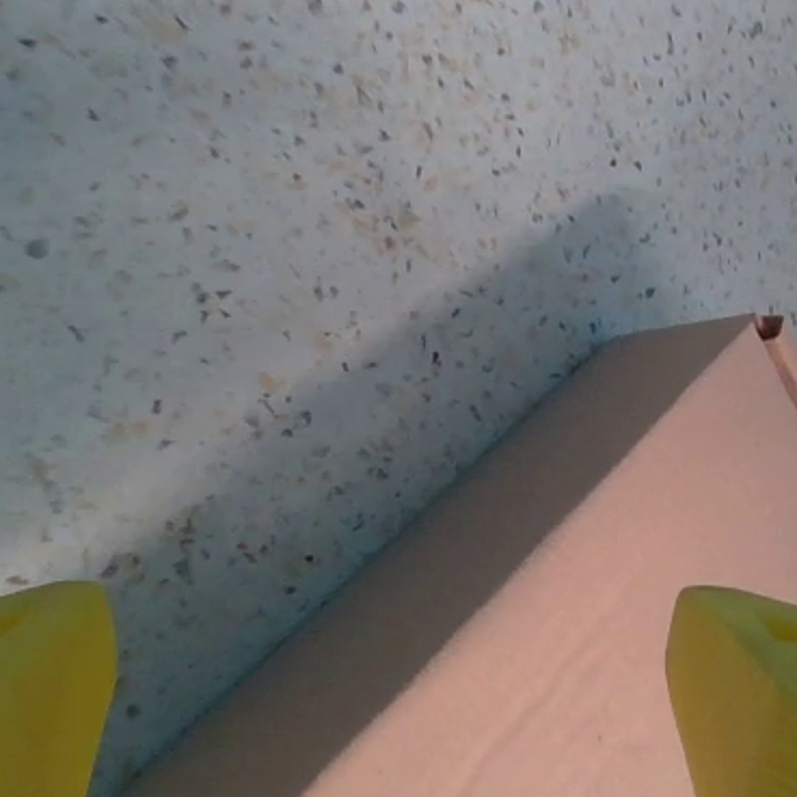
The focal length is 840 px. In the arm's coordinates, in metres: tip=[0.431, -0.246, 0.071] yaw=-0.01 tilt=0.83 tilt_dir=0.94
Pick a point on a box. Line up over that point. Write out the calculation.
Box: at (476, 687)
Going straight down, the gripper lands at: (210, 570)
Gap right in the picture ≈ 0.024 m
Gap up in the picture ≈ -0.013 m
Picture right, in the arm's axes = (cos(yaw), sin(yaw)) = (cos(-0.01), sin(-0.01)) = (1.000, -0.010)
Picture up, in the arm's axes = (-sin(yaw), cos(yaw)) = (0.010, 1.000)
Move = gap right × picture right + gap up × picture up = 0.024 × (1.000, -0.010) + (-0.013) × (0.010, 1.000) = (0.024, -0.013) m
Target = tip + move = (0.431, -0.246) + (0.024, -0.013) = (0.455, -0.259) m
Length of the move = √(0.024² + (-0.013)²) = 0.027 m
Already lined up (within 0.02 m)? 0.027 ≥ 0.02, so no
